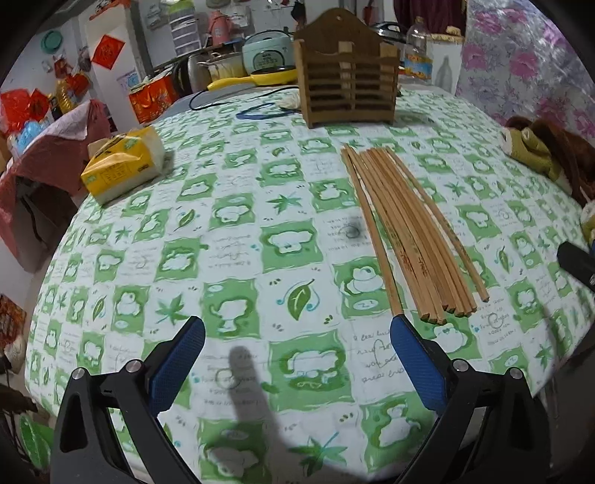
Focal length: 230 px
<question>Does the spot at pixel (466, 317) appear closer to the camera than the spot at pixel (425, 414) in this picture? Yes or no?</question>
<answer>no</answer>
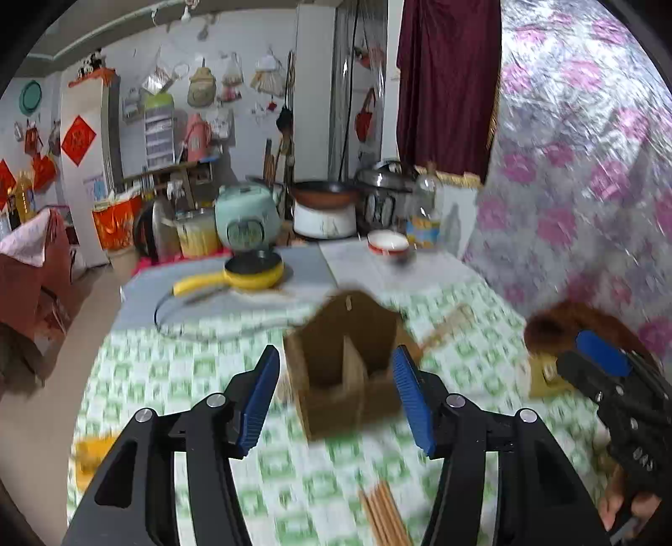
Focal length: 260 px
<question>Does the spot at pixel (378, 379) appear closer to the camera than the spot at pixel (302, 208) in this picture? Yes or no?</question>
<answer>yes</answer>
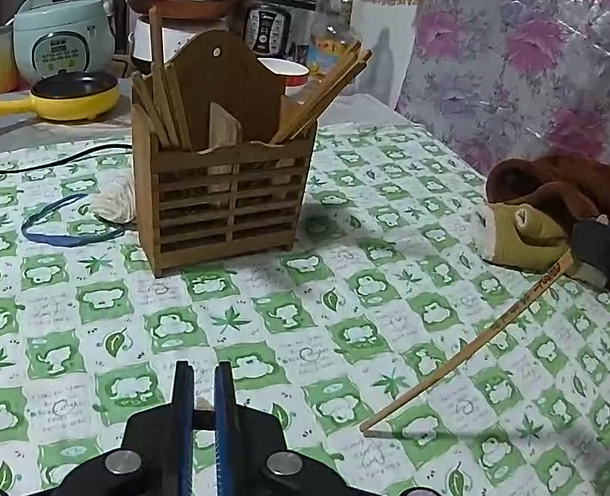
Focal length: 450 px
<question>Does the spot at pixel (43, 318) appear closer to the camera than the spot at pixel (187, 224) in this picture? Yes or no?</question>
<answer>yes</answer>
